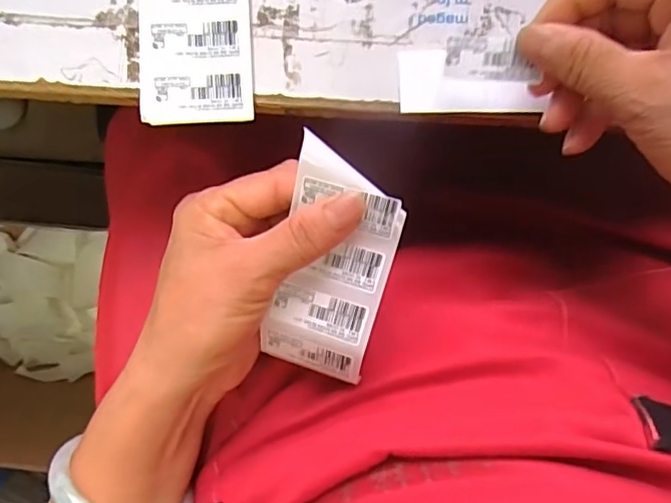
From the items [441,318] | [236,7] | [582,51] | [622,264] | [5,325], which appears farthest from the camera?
[5,325]

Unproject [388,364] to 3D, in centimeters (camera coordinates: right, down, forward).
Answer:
(2.7, 5.8, 28.6)

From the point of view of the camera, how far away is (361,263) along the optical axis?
0.255 metres

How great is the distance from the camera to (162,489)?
265mm

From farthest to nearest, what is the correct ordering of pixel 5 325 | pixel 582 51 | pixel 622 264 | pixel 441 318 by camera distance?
pixel 5 325 > pixel 622 264 > pixel 441 318 > pixel 582 51

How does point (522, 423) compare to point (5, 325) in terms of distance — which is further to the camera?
point (5, 325)

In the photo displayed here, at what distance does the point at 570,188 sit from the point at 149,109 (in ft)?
0.882

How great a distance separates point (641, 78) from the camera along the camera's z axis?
215mm

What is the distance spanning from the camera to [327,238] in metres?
0.242

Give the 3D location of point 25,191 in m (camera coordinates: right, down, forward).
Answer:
(-0.540, -0.104, 0.976)

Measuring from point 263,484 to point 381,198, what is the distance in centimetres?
14.4

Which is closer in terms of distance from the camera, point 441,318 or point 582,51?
point 582,51

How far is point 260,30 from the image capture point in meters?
0.285

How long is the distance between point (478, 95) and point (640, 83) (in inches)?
3.24

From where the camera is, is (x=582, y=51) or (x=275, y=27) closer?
(x=582, y=51)

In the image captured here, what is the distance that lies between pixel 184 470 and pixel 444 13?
26.3 centimetres

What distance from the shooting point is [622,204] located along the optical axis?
358 mm

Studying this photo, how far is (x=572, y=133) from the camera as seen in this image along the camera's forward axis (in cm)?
25.9

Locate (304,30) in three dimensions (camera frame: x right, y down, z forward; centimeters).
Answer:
(-1.6, -11.3, 28.6)

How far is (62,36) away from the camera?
0.285 meters

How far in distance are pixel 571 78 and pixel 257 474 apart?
9.00 inches

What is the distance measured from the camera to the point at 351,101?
0.948 ft

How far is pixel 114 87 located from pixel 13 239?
86.2 cm
